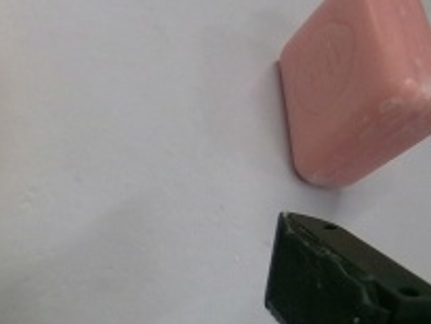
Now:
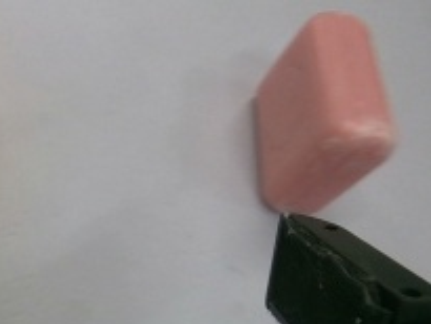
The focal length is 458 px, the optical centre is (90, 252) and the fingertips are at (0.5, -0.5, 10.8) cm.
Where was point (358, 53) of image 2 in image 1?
[411, 7]
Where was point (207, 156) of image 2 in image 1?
[233, 122]
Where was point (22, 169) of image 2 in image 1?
[33, 126]
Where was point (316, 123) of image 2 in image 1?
[369, 82]
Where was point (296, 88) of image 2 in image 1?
[338, 45]
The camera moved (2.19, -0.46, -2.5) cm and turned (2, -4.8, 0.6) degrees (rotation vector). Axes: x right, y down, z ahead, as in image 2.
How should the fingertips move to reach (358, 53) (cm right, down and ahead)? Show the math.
Match in image 1: (411, 7)
Lens distortion: small
Corrected for the turn = (411, 7) rotated by (-2, 4.8, -0.6) degrees = (462, 8)
Parallax in x = 462 − 358 = 104 px
Pixels from centre = 462 − 90 = 372 px
Depth = (focal length × move right − pixels from centre × move ahead) / parallax = (458 × 2.19 − 372 × (-2.5)) / 104 = (1003.02 − (-930)) / 104 = 1933.02 / 104 = 18.6 cm
Right of the camera ≈ 11.0 cm
Down from the camera ≈ -8.2 cm
Offset = (right, down, depth) − fingertips = (11.0, -8.2, 18.6) − (0.5, -0.5, 10.8) = (10.5, -7.7, 7.8) cm
Is that point where the fingertips would close? no
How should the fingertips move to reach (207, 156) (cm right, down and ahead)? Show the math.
Match in image 1: (233, 122)
Lens distortion: small
Corrected for the turn = (233, 122) rotated by (-2, 4.8, -0.6) degrees = (273, 134)
Parallax in x = 273 − 207 = 66 px
Pixels from centre = 273 − 90 = 183 px
Depth = (focal length × move right − pixels from centre × move ahead) / parallax = (458 × 2.19 − 183 × (-2.5)) / 66 = (1003.02 − (-457.5)) / 66 = 1460.52 / 66 = 22.1 cm
Right of the camera = (x − centre x) × depth / focal length = (207 − 90) × 22.1 / 458 = 5.6 cm
Down from the camera = (y − centre y) × depth / focal length = (156 − 252) × 22.1 / 458 = -4.6 cm
Offset = (right, down, depth) − fingertips = (5.6, -4.6, 22.1) − (0.5, -0.5, 10.8) = (5.1, -4.1, 11.3) cm
Is that point where the fingertips would close? no
